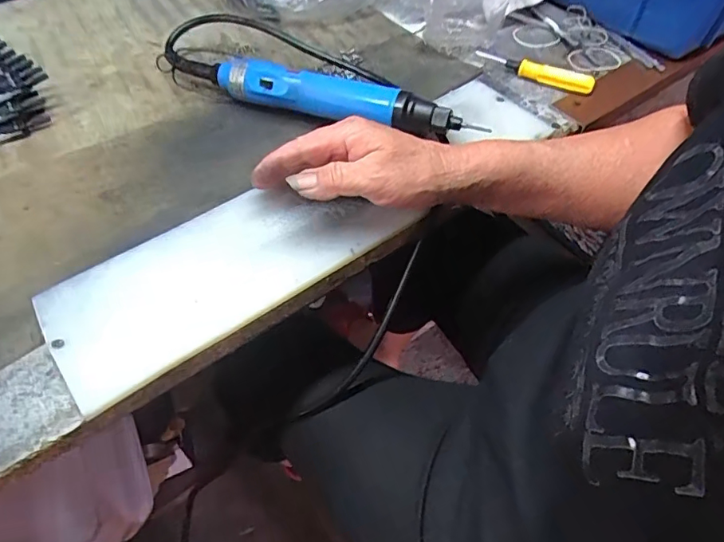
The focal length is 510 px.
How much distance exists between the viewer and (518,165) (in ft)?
1.086

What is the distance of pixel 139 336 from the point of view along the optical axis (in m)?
0.305

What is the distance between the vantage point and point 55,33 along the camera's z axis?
0.484 metres

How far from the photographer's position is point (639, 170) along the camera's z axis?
0.334m

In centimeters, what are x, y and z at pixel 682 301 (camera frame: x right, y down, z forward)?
(13.6, 1.3, 21.8)

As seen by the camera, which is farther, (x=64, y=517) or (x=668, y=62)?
(x=64, y=517)

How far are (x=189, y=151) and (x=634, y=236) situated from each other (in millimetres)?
322

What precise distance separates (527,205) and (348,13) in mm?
301

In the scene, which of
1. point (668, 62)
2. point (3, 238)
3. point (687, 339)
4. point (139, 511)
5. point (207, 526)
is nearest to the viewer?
point (687, 339)

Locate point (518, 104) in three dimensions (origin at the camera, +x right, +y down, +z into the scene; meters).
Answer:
(0.139, -0.148, 0.457)

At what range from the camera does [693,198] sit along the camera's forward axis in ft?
0.807

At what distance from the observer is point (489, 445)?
31.4 centimetres

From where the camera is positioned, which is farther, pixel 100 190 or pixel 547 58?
pixel 547 58

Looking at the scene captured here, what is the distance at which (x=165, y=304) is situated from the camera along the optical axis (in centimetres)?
32.0

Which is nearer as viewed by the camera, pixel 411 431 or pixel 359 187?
pixel 359 187

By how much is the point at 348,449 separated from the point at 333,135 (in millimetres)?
230

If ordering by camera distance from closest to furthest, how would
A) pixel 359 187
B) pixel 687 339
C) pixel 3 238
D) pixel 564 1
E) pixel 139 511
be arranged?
pixel 687 339, pixel 359 187, pixel 3 238, pixel 564 1, pixel 139 511

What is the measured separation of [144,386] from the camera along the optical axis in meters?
0.294

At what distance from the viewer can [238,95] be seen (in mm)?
436

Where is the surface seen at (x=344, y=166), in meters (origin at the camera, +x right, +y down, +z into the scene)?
(-0.010, -0.063, 0.313)

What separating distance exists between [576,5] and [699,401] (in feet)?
1.596

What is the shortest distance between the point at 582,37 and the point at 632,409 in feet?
1.459

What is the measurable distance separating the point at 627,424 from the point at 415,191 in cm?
17.3
